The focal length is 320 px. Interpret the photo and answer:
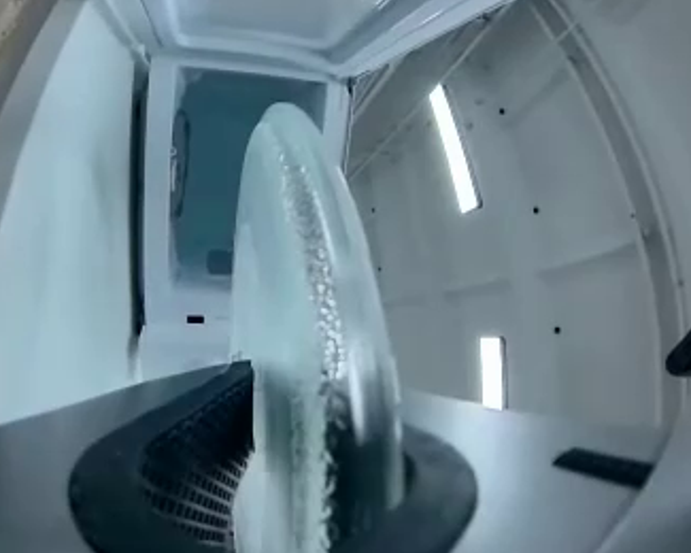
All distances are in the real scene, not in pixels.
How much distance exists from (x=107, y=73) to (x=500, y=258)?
3.498 m

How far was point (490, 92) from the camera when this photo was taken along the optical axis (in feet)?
9.570

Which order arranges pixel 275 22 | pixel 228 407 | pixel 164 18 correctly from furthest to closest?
pixel 275 22 > pixel 164 18 > pixel 228 407

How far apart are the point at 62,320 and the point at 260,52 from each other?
287 mm

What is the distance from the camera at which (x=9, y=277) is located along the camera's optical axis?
0.333 feet

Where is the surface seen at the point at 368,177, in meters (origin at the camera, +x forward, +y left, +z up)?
(4.933, -0.404, 1.526)

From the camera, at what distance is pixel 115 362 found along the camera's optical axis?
297 millimetres

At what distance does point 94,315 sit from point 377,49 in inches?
13.44

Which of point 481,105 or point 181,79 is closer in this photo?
point 181,79

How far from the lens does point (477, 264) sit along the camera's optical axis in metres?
3.462

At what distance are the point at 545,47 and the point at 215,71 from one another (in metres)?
3.203

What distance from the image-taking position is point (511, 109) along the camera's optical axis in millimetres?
2764

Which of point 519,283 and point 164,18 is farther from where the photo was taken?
point 519,283

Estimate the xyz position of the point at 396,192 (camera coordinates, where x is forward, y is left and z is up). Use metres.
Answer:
(4.437, -0.736, 1.142)

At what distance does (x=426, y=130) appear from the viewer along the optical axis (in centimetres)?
374.8

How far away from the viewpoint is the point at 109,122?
209mm

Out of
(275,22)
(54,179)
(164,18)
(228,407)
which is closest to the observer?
(228,407)

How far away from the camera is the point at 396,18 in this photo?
0.588 ft

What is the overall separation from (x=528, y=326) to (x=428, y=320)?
4.222 feet

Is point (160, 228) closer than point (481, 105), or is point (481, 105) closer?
point (160, 228)

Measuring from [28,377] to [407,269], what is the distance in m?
4.376

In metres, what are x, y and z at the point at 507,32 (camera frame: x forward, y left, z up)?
(2.464, -1.682, 2.164)

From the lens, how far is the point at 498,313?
3.267 metres
